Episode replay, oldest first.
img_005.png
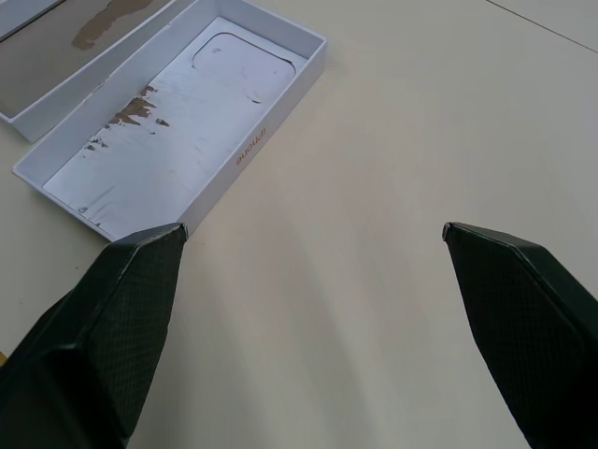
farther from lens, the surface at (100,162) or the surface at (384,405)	surface at (100,162)
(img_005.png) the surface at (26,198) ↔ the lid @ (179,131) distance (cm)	9.7
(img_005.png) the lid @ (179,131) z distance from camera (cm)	23.6
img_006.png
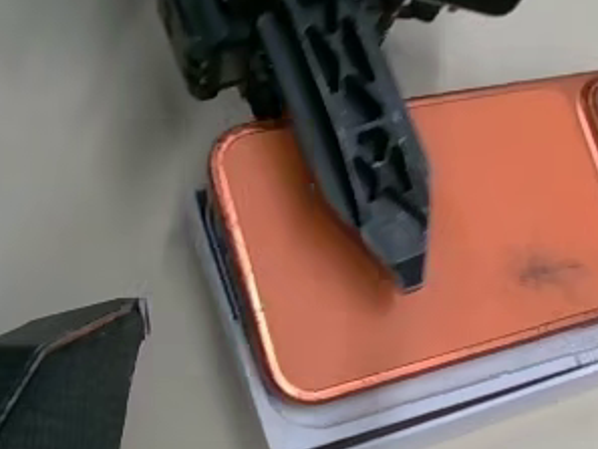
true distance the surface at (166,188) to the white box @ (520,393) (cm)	12.2
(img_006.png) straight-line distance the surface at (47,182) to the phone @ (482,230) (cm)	13.0
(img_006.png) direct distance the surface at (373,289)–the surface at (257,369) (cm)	3.5
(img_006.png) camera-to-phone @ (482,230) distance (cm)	21.0
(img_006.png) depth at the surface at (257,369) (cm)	19.7
